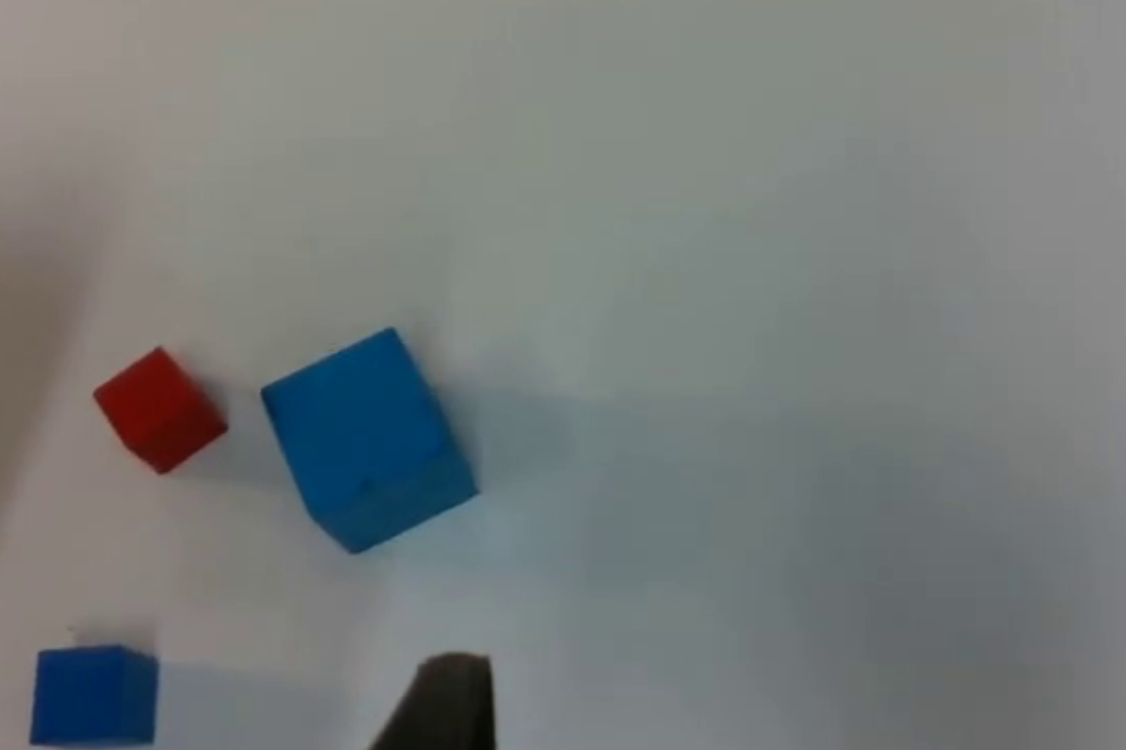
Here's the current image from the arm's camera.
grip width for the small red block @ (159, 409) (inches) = 1.3
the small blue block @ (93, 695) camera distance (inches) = 15.7
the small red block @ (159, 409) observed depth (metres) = 0.436
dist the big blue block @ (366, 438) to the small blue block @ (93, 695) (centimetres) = 11.8
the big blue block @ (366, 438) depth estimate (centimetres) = 39.9
